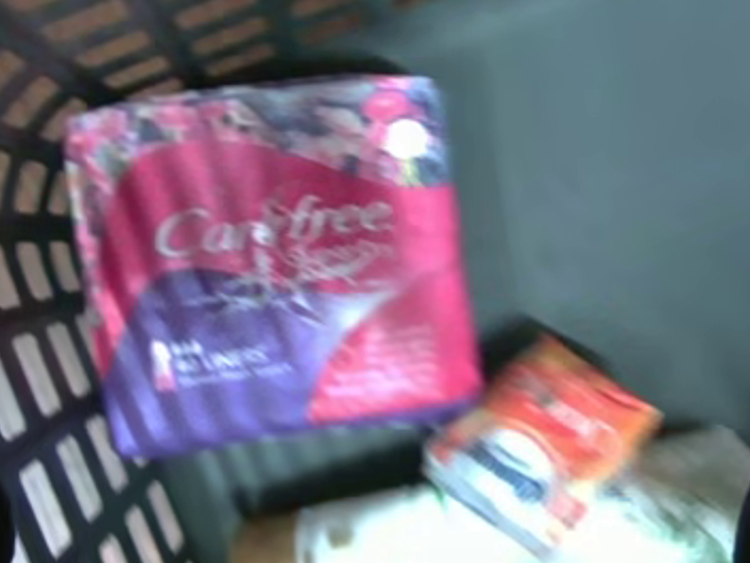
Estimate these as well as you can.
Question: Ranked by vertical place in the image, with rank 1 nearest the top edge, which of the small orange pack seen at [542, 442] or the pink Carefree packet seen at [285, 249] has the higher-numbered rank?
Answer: The small orange pack.

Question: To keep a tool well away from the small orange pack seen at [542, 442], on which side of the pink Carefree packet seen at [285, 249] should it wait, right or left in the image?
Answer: Left.

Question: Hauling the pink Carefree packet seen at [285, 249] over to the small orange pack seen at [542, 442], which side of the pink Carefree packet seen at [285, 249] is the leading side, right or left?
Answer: Right.

